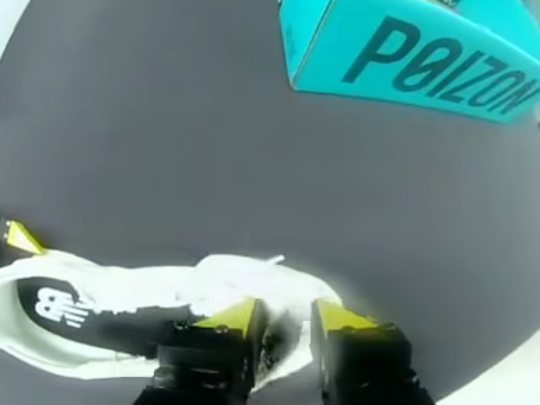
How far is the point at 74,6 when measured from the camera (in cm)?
28.0

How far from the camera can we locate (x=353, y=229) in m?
0.288

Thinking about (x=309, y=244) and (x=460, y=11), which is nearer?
(x=309, y=244)

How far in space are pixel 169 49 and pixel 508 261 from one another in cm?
53.8

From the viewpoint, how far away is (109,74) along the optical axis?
0.894 feet

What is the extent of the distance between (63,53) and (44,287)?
27.4 centimetres

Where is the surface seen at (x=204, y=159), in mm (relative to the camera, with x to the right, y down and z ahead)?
(-62, -41, 275)

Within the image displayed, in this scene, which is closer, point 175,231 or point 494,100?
point 175,231

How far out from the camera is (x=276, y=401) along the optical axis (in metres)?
0.237

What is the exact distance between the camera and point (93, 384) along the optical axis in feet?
0.676

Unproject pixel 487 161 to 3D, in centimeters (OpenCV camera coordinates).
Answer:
(32.5, -5.8, 35.3)

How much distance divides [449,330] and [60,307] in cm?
40.3

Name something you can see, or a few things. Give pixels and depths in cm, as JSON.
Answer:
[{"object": "shoe", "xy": [132, 299], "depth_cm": 20.1}]

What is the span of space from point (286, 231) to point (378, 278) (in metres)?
0.109

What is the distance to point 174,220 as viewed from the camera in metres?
0.258

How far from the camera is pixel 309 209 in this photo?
284 millimetres

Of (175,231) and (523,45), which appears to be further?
(523,45)

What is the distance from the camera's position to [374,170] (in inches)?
12.11
